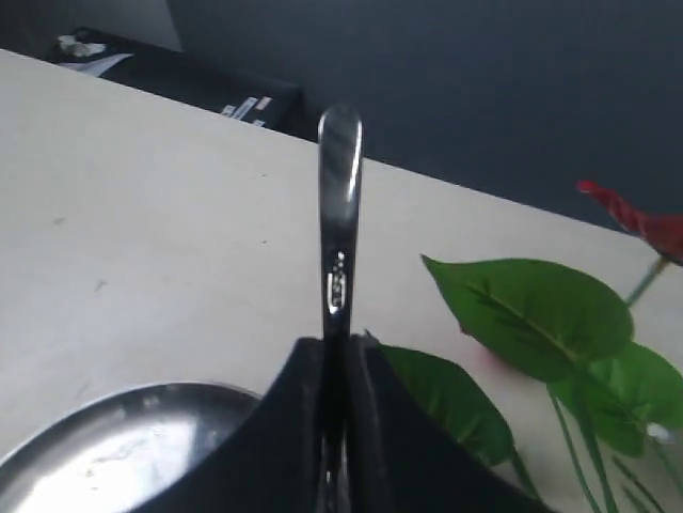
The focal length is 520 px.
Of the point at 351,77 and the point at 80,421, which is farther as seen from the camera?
the point at 351,77

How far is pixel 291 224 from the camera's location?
483 mm

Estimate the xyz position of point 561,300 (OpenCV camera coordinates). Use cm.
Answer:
(10.5, 3.1, 25.1)

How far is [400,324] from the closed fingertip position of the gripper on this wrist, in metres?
0.293

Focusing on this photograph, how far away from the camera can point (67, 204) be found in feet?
1.718

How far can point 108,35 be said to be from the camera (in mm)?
1125

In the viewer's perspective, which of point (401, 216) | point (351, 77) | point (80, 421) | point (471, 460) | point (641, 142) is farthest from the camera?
point (351, 77)

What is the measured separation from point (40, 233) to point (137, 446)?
0.251 meters

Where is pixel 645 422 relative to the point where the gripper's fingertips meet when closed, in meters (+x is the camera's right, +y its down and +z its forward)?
(0.176, 0.077, 0.186)

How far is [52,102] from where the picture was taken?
64.5 cm

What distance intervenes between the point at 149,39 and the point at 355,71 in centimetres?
52.2

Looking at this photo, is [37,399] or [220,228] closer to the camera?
[37,399]

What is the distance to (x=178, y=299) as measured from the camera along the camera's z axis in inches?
17.24

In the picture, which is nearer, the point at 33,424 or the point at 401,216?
the point at 33,424

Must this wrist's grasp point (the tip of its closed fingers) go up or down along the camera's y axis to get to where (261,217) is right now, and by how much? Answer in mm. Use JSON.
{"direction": "up", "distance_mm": 48}

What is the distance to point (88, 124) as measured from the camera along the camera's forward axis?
0.610 metres

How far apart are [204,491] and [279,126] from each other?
2.853ft

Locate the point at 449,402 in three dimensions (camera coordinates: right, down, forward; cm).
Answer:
(6.5, 9.9, 31.2)

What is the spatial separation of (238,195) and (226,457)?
1.502 ft

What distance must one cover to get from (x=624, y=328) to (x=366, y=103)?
0.689 meters

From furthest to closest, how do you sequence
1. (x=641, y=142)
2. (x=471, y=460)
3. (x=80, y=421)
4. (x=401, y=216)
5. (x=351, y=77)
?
(x=351, y=77) > (x=641, y=142) > (x=401, y=216) > (x=80, y=421) > (x=471, y=460)

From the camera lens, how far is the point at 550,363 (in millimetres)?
276

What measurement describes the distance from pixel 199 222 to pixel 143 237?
51 mm

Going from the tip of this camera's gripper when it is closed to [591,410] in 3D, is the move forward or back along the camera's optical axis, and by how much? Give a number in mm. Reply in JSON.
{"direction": "forward", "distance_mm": 184}

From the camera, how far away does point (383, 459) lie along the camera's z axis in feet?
0.232

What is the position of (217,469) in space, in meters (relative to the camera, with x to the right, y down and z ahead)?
(-0.016, 0.030, 0.068)

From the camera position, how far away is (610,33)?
0.595 m
